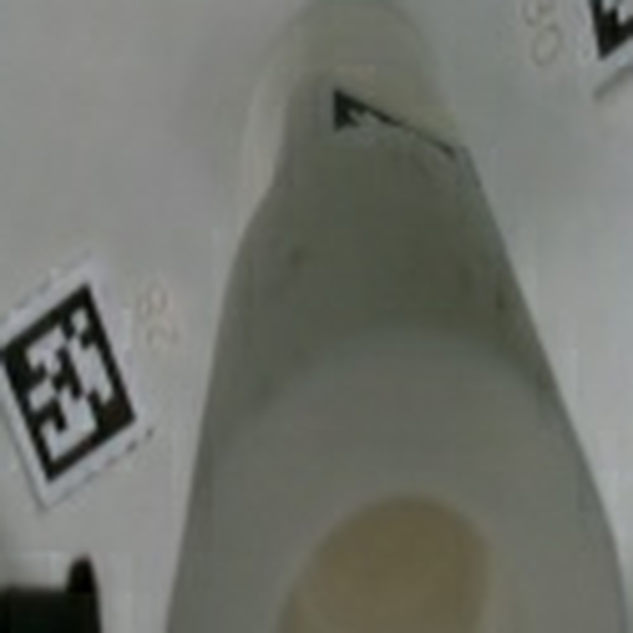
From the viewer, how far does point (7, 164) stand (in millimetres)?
162

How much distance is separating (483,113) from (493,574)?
9.3 cm

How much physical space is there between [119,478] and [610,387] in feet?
0.358

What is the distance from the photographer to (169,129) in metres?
0.161

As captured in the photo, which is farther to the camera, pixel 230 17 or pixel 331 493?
pixel 230 17

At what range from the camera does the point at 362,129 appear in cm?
10.6

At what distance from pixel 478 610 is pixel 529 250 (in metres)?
0.094

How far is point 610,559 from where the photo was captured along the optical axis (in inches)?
2.86

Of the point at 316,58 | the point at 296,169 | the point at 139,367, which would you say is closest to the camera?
the point at 296,169

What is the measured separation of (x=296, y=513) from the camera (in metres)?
0.072

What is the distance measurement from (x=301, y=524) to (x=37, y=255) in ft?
0.361

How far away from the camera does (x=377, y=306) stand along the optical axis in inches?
2.79

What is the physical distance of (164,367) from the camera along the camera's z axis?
17.3 centimetres

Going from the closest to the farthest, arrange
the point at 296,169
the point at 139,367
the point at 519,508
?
the point at 519,508 < the point at 296,169 < the point at 139,367

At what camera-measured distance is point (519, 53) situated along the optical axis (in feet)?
0.523

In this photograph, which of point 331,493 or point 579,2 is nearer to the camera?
point 331,493

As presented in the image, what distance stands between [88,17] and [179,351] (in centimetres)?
4.3

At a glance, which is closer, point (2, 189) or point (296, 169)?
point (296, 169)

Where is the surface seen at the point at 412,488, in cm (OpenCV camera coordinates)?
(0.9, 0.9, 7.1)

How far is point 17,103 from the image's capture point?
0.159 m

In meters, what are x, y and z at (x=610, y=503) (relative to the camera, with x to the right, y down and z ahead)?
(0.069, 0.025, 0.184)

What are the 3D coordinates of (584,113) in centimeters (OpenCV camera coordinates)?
(5.6, -2.4, 16.3)
